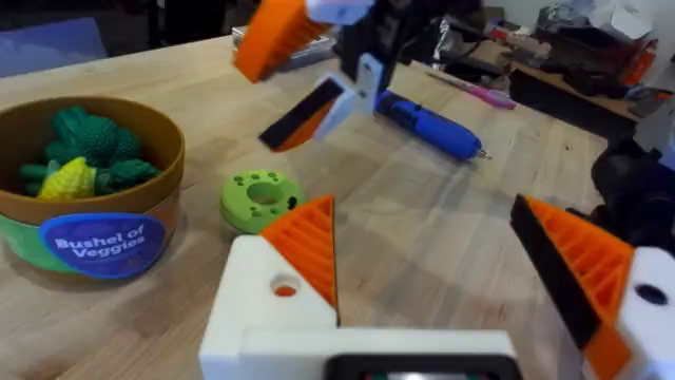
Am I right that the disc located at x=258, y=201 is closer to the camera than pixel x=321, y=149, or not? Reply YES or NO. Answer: YES.
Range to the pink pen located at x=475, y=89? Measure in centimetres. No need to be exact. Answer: 87 centimetres.
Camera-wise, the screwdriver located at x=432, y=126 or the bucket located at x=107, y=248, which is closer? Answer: The bucket.
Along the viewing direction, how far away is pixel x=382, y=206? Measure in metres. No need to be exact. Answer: Its depth is about 0.46 metres.
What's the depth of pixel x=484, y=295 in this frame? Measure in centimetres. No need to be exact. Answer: Roughly 38 centimetres from the viewpoint.
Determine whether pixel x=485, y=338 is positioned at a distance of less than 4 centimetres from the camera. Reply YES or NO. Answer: NO.
